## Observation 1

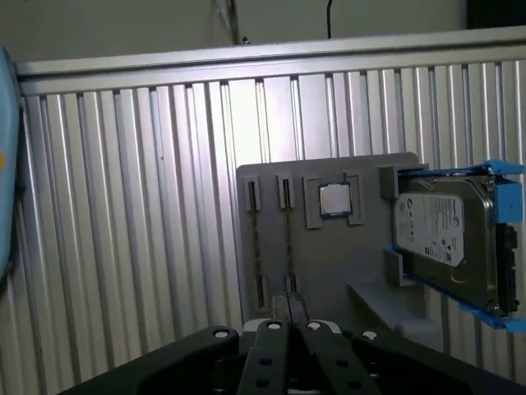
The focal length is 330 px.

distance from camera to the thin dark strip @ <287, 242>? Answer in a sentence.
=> Its depth is about 14.3 inches.
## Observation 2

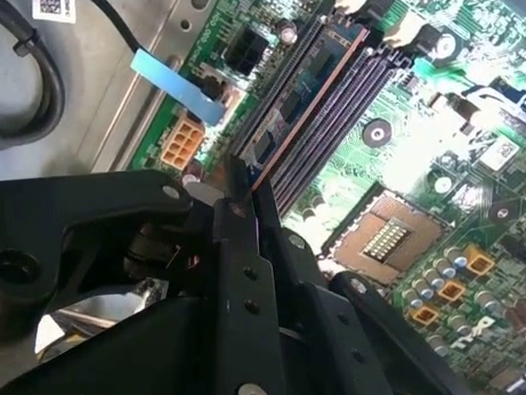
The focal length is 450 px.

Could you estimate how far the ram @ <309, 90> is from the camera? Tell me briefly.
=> Looks like 6.5 inches.
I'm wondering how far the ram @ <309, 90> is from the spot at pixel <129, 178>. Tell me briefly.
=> Around 3.3 inches, point to point.
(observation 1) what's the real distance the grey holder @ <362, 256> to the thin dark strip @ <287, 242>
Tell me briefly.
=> ~3.4 inches
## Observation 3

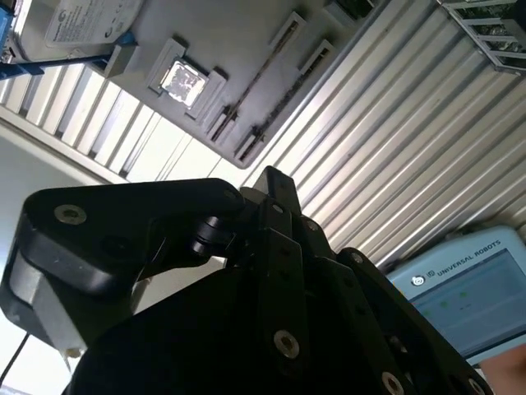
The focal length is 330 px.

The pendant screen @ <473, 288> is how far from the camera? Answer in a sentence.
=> The camera is 16.4 inches from the pendant screen @ <473, 288>.
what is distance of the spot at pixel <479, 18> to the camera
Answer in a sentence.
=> Its depth is about 10.4 inches.
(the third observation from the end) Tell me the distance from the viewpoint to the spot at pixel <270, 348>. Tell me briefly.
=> Looks like 3.7 inches.
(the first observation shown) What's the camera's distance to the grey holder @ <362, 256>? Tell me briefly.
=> Around 14.5 inches.
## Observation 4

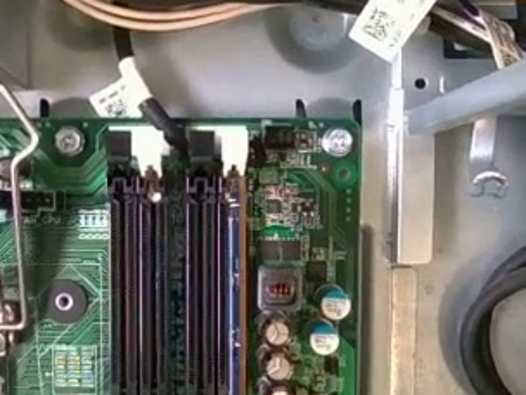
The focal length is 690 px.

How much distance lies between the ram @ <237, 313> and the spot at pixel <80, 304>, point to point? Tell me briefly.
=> Around 1.7 inches, point to point.
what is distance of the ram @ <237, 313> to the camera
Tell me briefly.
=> Somewhere near 6.8 inches.
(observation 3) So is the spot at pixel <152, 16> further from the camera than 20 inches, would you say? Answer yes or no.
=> no
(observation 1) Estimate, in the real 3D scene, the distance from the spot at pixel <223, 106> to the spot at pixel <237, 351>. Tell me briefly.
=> About 11.9 inches.
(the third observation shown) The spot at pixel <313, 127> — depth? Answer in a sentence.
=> Its depth is about 13.9 inches.
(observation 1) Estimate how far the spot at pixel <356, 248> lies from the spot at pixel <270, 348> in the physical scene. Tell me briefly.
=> Around 11.5 inches.
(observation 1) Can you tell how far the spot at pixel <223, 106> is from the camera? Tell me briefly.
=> About 14.3 inches from the camera.
